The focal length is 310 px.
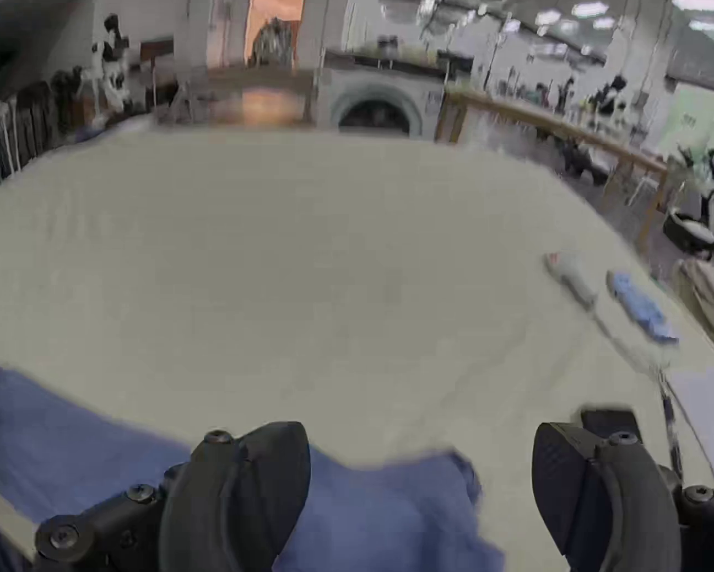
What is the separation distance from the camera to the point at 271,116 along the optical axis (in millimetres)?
1709

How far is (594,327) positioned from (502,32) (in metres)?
8.345

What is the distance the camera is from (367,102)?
4.426 feet

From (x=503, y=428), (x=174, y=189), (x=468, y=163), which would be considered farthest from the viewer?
(x=468, y=163)

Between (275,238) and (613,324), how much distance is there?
50.9 centimetres

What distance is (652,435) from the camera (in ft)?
0.657

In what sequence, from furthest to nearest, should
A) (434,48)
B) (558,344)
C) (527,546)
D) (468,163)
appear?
(434,48) → (468,163) → (558,344) → (527,546)

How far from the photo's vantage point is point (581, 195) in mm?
2883

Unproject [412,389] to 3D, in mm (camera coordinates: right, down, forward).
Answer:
(50, 96, 278)

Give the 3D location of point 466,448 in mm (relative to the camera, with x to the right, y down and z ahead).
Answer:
(88, 139, 230)

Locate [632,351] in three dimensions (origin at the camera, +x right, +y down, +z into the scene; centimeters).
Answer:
(35.9, 9.1, 29.7)

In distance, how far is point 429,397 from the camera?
27.1 cm

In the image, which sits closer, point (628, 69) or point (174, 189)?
point (174, 189)

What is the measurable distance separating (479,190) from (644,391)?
0.542m

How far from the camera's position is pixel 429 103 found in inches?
51.37

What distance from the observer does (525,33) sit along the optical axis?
5058mm

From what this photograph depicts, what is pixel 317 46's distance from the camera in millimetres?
4932

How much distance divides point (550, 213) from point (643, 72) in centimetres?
676.2

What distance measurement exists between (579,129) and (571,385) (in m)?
1.643

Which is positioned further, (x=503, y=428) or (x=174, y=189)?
(x=174, y=189)

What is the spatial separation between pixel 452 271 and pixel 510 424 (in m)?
0.226

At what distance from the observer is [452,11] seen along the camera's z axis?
5.262 meters
